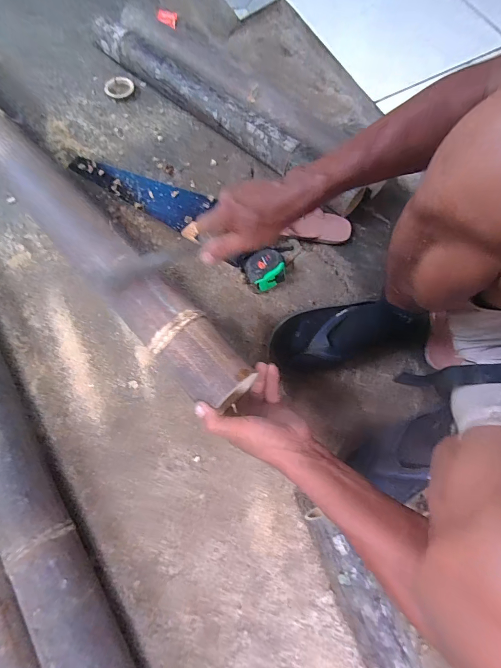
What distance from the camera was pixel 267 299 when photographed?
0.633 m

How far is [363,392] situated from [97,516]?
494 mm

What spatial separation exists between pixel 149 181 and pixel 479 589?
773mm

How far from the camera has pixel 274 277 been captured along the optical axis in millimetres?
612

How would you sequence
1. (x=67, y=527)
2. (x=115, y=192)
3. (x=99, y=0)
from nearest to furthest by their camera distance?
(x=67, y=527) < (x=115, y=192) < (x=99, y=0)

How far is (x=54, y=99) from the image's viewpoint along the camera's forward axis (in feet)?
2.485

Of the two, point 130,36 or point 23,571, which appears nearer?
point 23,571

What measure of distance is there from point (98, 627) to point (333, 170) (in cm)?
63.1

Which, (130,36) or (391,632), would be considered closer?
(391,632)

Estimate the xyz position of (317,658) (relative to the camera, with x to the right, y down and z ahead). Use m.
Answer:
(0.098, 0.472, 0.469)

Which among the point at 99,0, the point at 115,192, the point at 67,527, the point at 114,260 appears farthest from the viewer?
the point at 99,0

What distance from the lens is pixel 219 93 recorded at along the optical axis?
0.690m

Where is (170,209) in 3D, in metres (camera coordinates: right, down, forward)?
(-0.167, -0.262, 0.675)

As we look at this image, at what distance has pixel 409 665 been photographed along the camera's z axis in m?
0.415

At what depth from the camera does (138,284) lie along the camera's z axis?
0.390 meters

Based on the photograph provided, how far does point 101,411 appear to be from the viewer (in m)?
0.567

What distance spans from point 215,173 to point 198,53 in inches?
11.57

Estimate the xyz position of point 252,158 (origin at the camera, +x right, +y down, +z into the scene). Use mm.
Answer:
(4, -385, 707)

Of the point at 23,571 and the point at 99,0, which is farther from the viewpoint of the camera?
the point at 99,0

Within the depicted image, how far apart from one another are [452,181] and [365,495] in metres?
0.295

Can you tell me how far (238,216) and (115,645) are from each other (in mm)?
573

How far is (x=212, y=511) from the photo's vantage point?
0.524 m

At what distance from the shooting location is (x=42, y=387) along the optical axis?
578 mm
